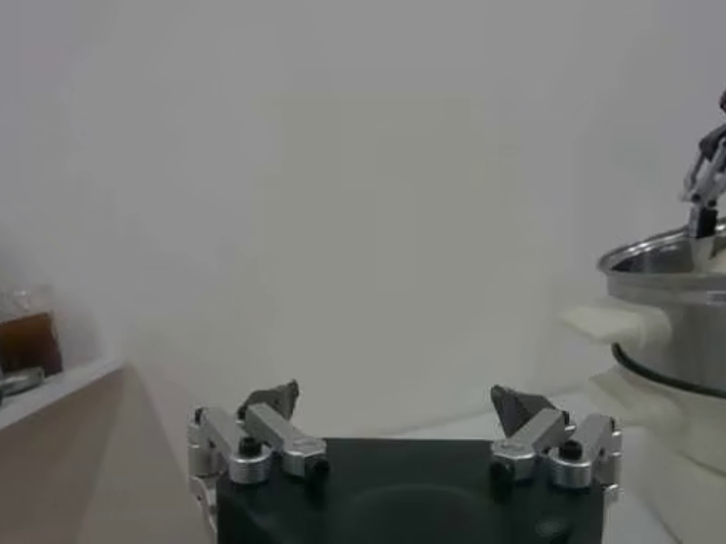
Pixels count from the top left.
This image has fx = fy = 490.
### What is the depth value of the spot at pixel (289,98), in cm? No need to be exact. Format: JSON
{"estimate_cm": 68}

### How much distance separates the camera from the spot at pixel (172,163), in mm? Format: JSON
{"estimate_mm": 695}

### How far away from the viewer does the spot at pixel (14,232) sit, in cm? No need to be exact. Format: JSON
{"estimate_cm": 72}

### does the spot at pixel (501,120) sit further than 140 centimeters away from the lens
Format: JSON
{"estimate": false}

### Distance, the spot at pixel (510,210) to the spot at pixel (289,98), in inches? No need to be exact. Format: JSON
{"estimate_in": 14}

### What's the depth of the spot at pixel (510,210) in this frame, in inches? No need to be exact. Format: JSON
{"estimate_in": 26}

